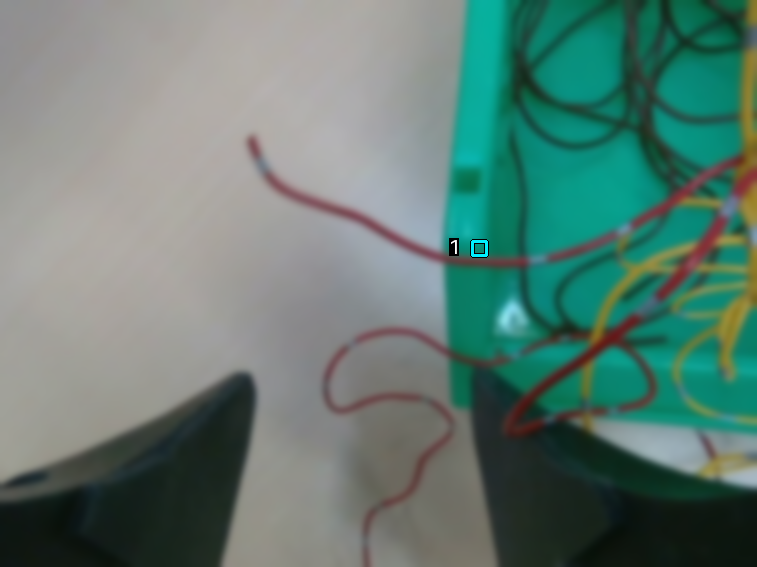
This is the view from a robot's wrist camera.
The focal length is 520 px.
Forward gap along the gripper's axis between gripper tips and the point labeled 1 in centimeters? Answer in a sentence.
For the fingertips to be even with the point labeled 1, the arm must advance 1.5 centimetres.

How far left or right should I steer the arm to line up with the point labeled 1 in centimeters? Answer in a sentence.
The off-center distance of the point labeled 1 from the gripper centerline is 3.0 centimetres to the right.

